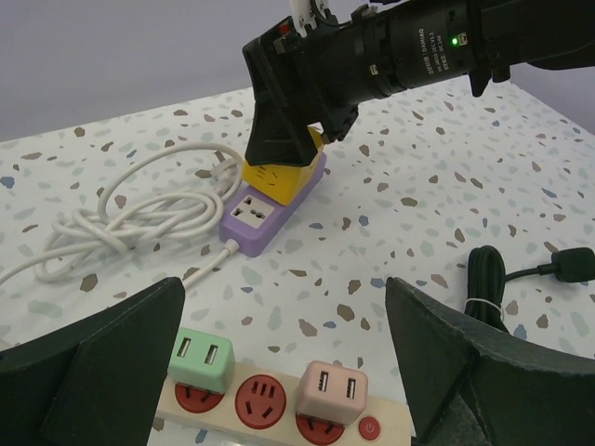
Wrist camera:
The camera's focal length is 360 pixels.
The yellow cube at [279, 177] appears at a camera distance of 35.1 centimetres.
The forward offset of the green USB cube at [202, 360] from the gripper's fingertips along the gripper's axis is 0.6 centimetres.
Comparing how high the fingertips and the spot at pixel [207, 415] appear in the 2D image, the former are higher.
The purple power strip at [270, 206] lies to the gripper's left.
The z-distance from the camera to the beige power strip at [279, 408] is 25.6 centimetres.
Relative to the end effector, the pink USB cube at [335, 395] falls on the right.
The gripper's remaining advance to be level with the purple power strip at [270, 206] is 18.4 centimetres.
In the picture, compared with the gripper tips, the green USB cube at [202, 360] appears lower.
